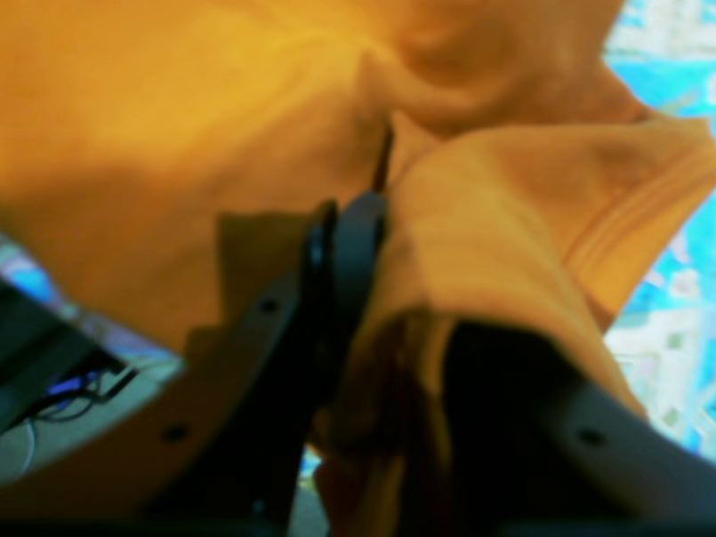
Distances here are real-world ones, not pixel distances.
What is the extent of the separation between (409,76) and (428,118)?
0.01 meters

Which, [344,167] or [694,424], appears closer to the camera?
[344,167]

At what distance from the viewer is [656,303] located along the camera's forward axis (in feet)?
0.60

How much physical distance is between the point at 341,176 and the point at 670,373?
6.08 inches

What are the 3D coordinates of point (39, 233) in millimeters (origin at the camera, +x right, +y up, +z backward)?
(-89, 10, -140)

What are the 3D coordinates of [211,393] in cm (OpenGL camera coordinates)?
(-2.0, -1.7, -6.7)

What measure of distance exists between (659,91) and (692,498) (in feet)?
0.52

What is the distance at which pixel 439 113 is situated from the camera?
0.469ft

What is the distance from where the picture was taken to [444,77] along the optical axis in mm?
143

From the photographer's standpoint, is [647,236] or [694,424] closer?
[647,236]

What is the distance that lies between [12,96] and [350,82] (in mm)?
90

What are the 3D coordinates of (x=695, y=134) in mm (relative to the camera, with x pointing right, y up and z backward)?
(100, 40, -139)

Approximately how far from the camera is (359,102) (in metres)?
0.14

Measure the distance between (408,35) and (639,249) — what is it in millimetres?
97

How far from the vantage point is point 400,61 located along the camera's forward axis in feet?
0.46

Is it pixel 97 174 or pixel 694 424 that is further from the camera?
pixel 694 424

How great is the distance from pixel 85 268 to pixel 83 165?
2.9 centimetres

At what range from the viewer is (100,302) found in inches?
5.76

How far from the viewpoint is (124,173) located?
0.14 metres

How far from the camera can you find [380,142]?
144 mm

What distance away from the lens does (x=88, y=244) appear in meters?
0.14
